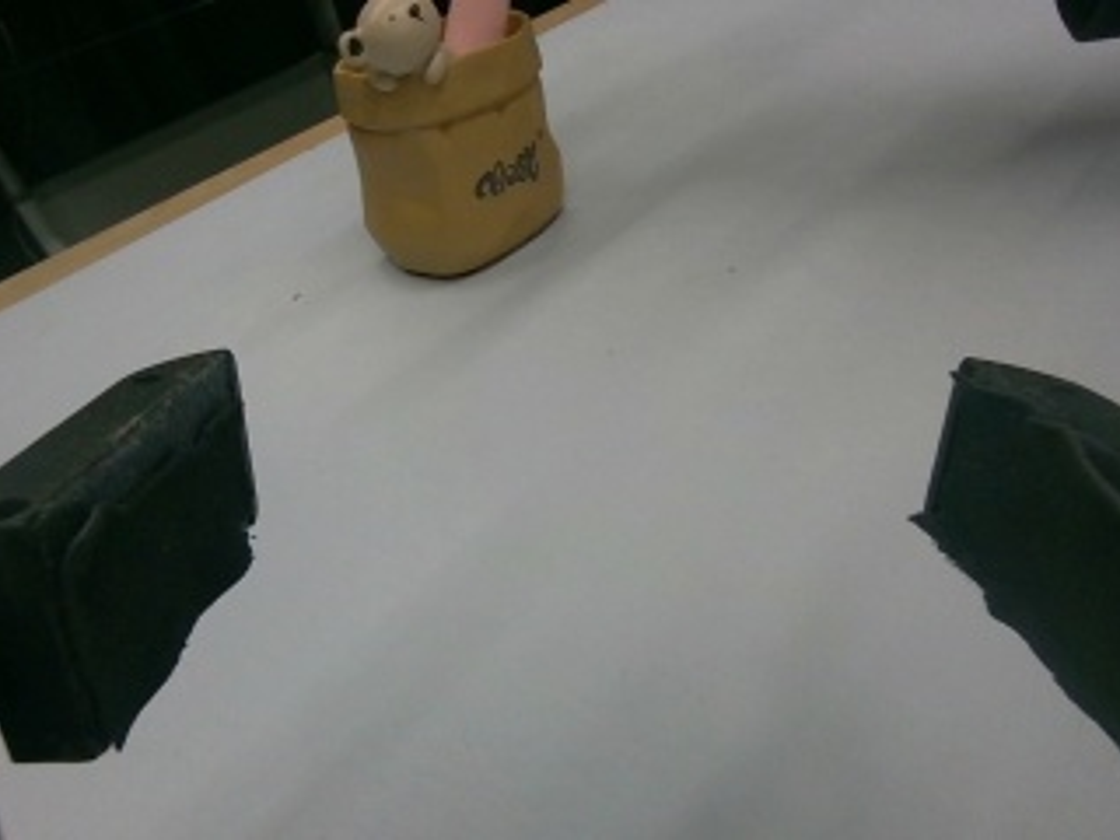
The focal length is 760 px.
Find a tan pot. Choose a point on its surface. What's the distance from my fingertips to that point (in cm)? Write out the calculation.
Where the fingertips would meet: pixel (604, 463), depth ~ 11.2 cm
Tan pot: pixel (456, 145), depth ~ 27.0 cm
Ahead = object depth - fingertip depth = 27.0 - 11.2 = 15.8 cm
Right of the fingertips ~ -3.7 cm
Down from the fingertips ~ -10.4 cm
Total distance = sqrt(ahead**2 + right**2 + down**2) = sqrt(15.8**2 + (-3.7)**2 + (-10.4)**2) = 19.3 cm
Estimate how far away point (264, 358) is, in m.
0.285
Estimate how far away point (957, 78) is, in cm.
35.5
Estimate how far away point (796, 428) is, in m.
0.205
